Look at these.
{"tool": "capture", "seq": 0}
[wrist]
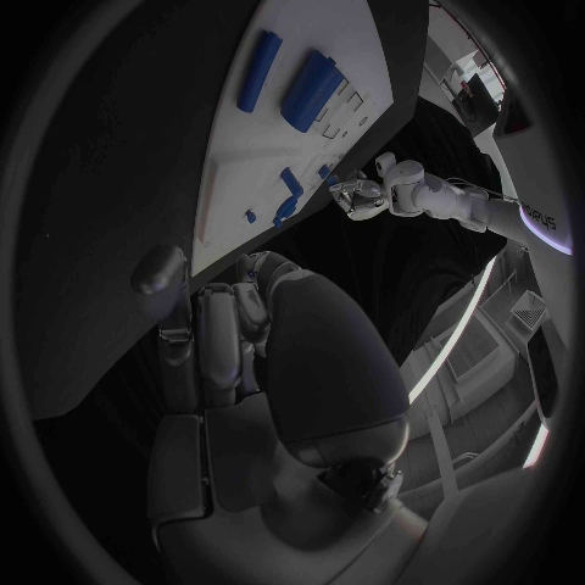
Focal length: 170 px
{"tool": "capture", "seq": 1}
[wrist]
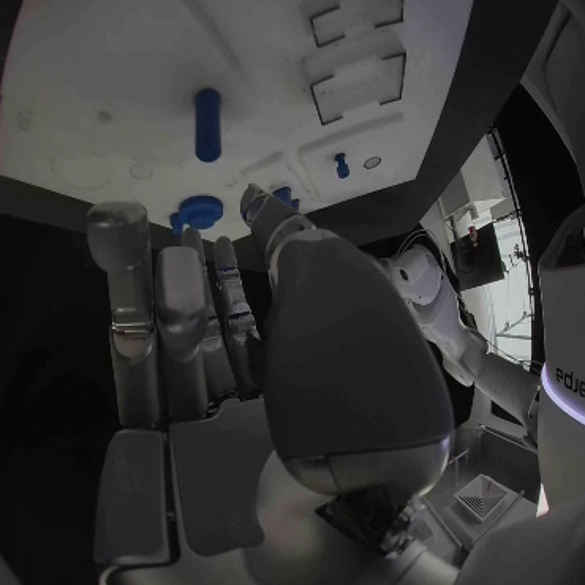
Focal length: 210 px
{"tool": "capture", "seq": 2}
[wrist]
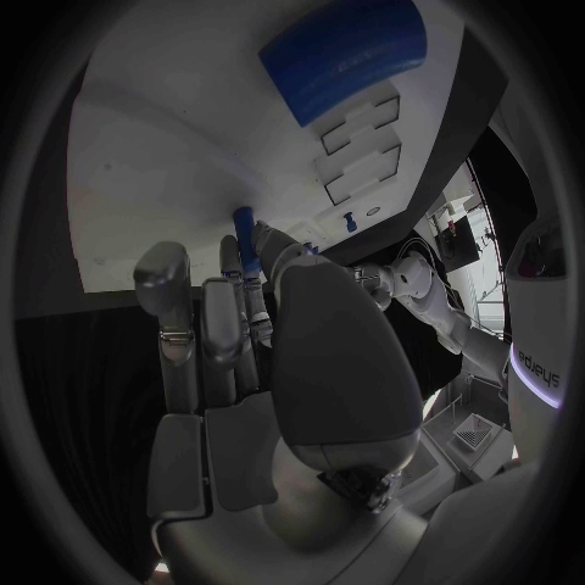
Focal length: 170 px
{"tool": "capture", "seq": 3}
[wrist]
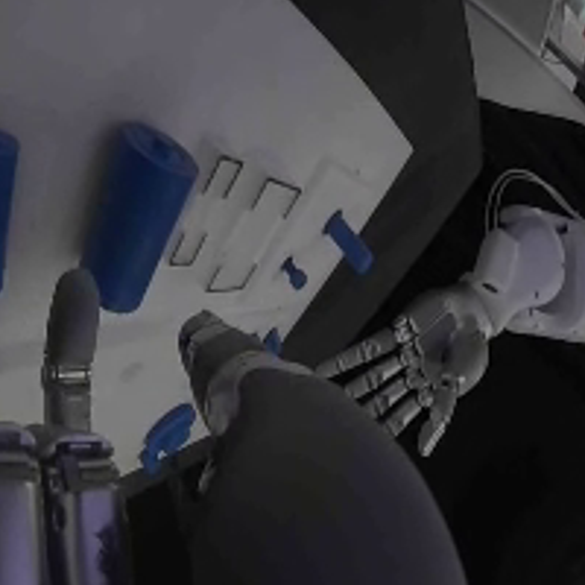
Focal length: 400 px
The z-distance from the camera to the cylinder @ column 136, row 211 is 13cm.
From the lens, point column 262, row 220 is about 23cm away.
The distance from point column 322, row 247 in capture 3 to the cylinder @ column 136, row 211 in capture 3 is 24cm.
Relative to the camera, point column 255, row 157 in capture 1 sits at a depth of 19cm.
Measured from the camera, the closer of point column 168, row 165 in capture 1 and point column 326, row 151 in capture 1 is point column 168, row 165 in capture 1.
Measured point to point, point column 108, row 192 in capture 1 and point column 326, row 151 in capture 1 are 23cm apart.
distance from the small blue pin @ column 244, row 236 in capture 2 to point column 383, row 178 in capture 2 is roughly 13cm
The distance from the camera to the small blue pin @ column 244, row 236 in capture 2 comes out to 12cm.
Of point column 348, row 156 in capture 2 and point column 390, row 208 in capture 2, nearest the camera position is point column 348, row 156 in capture 2.
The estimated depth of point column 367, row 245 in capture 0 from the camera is 83cm.
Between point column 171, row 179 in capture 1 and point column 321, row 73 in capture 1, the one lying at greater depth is point column 171, row 179 in capture 1.
